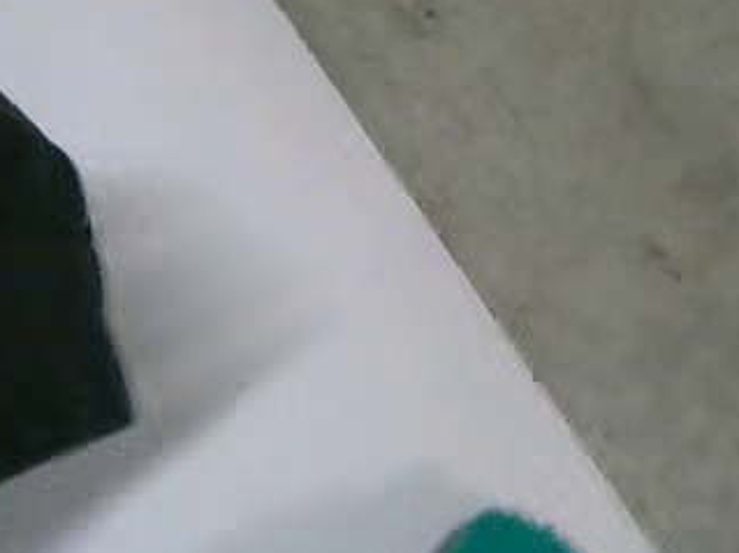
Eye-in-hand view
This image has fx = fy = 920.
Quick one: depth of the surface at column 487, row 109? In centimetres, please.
56.5 centimetres
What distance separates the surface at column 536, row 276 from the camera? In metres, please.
0.582 metres
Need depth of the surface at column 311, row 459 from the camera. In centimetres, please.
31.9 centimetres
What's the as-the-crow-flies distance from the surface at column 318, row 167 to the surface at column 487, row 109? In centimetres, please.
14.0 centimetres
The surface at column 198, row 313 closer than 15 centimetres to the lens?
No
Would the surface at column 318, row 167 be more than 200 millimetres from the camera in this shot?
Yes
